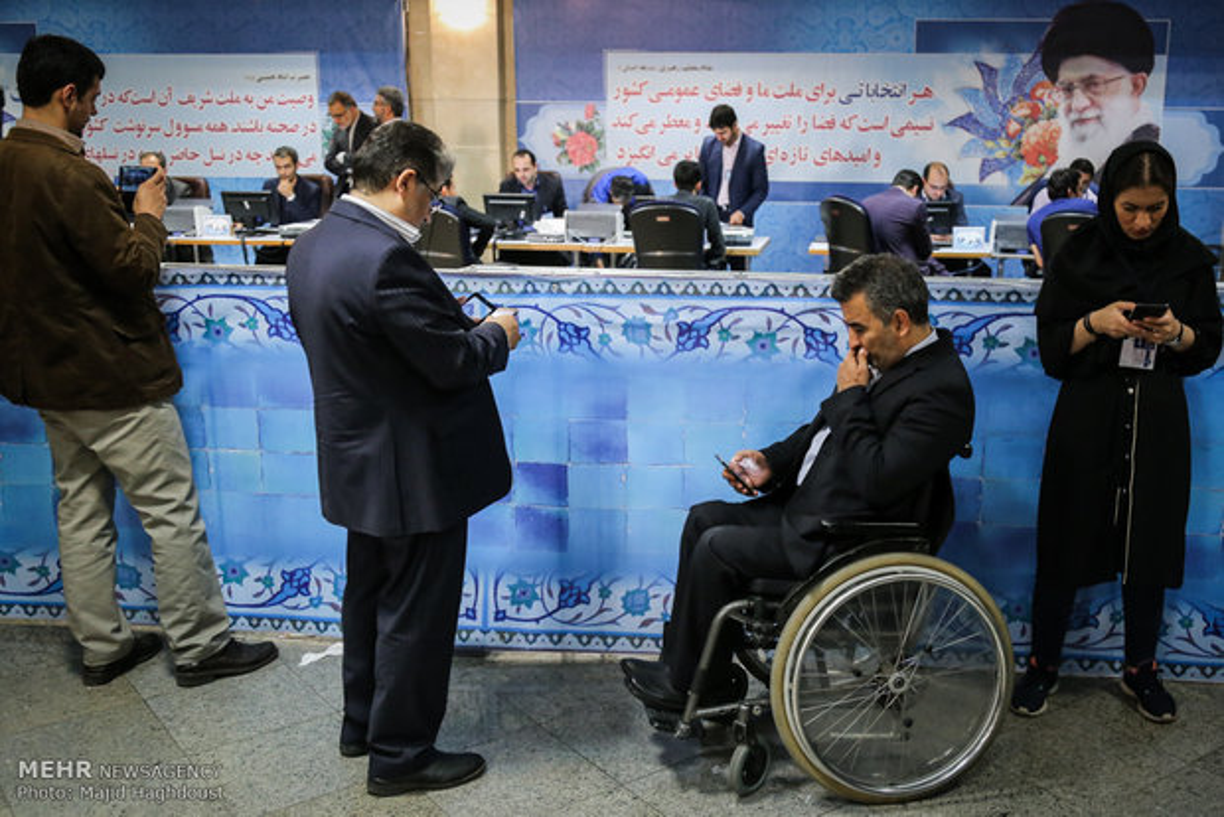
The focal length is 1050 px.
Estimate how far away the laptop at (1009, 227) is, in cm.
632.0
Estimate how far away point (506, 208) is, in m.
6.910
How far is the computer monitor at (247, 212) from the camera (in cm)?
704.7
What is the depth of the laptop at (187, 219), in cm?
684.4
